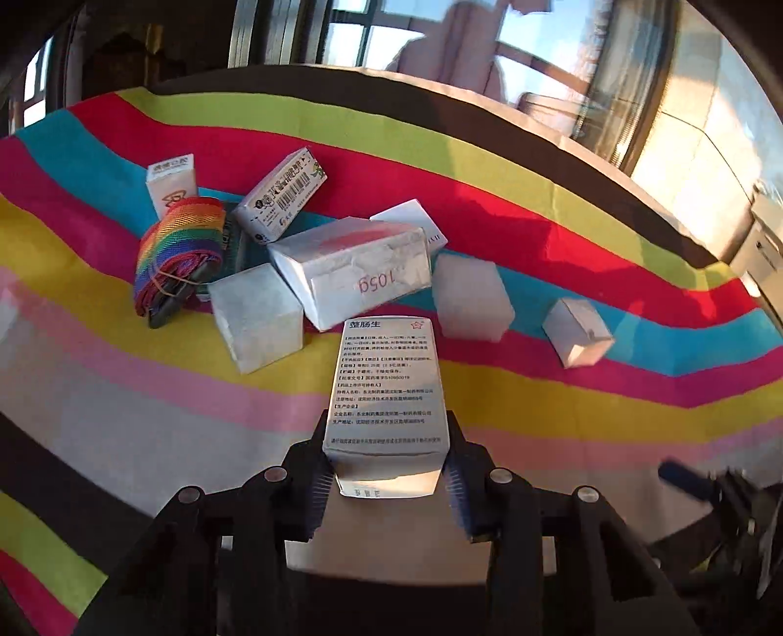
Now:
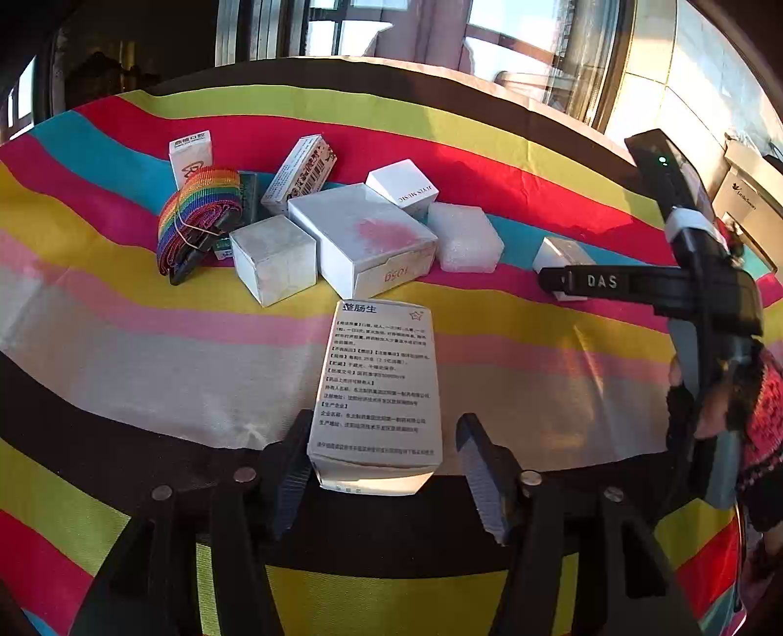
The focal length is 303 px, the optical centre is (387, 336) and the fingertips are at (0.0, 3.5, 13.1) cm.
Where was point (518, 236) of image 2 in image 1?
[532, 296]
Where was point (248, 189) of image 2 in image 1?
[234, 227]
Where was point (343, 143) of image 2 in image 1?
[346, 171]
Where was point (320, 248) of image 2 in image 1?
[307, 303]
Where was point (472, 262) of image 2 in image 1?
[477, 329]
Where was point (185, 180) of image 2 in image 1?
[166, 210]
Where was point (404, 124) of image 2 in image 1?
[419, 154]
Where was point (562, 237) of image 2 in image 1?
[579, 297]
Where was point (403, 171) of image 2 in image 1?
[410, 217]
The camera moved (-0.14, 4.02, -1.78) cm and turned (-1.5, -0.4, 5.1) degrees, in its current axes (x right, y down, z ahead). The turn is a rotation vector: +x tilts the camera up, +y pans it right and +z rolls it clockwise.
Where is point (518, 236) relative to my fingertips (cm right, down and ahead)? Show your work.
Same point in image 1: (532, 296)
Lens distortion: too large to triangulate
Depth ~ 25.4 cm
Right of the camera ~ 12.3 cm
Down from the camera ~ -9.4 cm
From the fingertips = (right, down, depth) - fingertips = (12.3, -9.4, 25.4) - (0.0, 3.5, 13.1) = (12.3, -12.9, 12.3) cm
Between the fingers? no
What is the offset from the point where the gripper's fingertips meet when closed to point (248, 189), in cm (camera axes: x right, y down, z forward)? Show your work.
Same point in image 1: (234, 227)
Lens distortion: too large to triangulate
Depth ~ 19.3 cm
Right of the camera ~ -10.6 cm
Down from the camera ~ -11.2 cm
From the fingertips = (right, down, depth) - fingertips = (-10.6, -11.2, 19.3) - (0.0, 3.5, 13.1) = (-10.6, -14.7, 6.2) cm
Between the fingers? no
